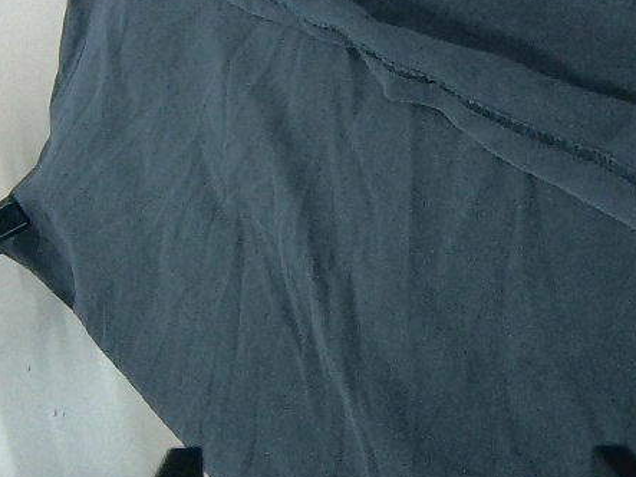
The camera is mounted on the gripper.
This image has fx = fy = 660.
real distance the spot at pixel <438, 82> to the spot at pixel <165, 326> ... 23.2 cm
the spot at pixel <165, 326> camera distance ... 41.9 cm
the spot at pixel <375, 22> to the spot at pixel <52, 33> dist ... 31.7 cm
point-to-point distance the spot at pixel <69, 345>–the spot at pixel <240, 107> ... 23.0 cm
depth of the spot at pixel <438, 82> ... 29.1 cm
